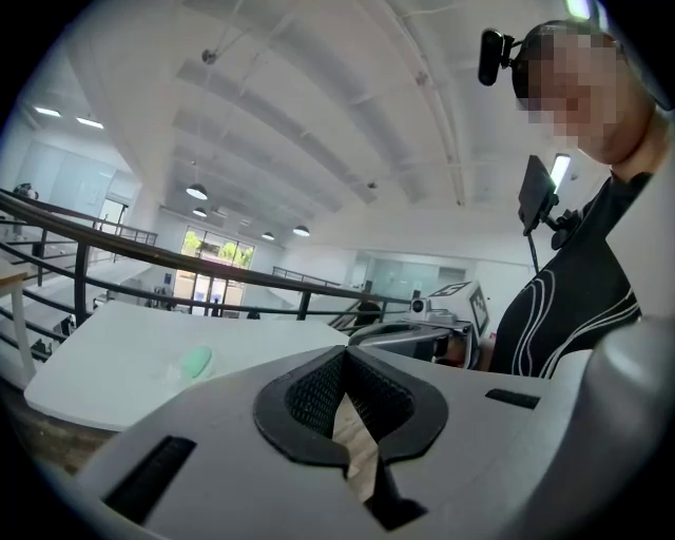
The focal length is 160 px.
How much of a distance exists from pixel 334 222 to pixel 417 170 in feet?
12.23

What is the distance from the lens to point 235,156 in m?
3.52

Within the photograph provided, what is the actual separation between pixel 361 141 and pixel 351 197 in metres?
2.43

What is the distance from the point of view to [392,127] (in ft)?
7.25

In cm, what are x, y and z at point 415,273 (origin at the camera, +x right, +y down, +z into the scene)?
(287.5, 22.1, 583.9)

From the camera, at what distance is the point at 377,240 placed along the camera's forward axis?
192.62 inches

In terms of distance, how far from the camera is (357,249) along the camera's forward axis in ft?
17.76

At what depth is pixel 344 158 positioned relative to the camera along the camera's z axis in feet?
11.46

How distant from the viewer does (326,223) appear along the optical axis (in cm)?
645.9

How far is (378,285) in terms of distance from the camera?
6633 mm

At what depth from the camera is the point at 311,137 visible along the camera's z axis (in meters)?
2.97

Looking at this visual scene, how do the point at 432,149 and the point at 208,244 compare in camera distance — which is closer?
the point at 432,149

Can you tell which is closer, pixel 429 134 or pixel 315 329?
pixel 315 329

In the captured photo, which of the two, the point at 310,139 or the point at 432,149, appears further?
the point at 310,139

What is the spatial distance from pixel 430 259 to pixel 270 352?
593.1 centimetres

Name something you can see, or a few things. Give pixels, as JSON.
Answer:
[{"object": "soap", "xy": [196, 362]}]

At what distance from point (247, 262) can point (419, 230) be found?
7178 mm

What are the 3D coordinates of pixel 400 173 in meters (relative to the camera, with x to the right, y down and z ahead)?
(1.361, -2.169, 3.212)
